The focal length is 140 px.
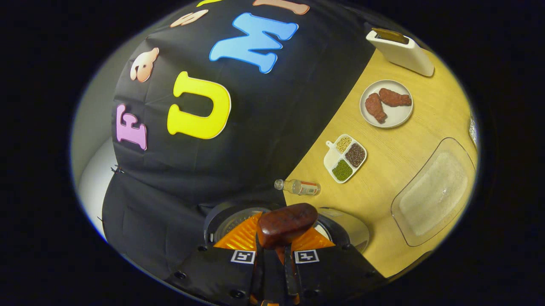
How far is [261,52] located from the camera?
16.39 inches

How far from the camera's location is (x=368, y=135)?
1.246ft

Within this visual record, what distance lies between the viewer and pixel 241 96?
1.727 ft

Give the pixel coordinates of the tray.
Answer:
(434, 193)

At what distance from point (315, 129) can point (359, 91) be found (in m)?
0.311

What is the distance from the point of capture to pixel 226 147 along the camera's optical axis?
62.7 cm

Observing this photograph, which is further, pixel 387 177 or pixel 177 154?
pixel 177 154

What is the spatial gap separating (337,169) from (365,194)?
154mm

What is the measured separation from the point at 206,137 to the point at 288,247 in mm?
625

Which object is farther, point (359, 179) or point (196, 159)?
point (196, 159)

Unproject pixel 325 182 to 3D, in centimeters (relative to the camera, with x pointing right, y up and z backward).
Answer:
(20.7, -12.2, -51.8)

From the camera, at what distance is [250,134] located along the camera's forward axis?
62.8cm

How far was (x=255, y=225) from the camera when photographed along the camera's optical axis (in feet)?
0.349

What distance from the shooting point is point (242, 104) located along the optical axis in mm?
546

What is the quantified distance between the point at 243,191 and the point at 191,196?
0.301 meters

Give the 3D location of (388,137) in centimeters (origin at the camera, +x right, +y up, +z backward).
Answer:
(34.5, 6.4, -30.4)

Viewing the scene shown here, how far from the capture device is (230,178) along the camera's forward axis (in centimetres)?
67.5
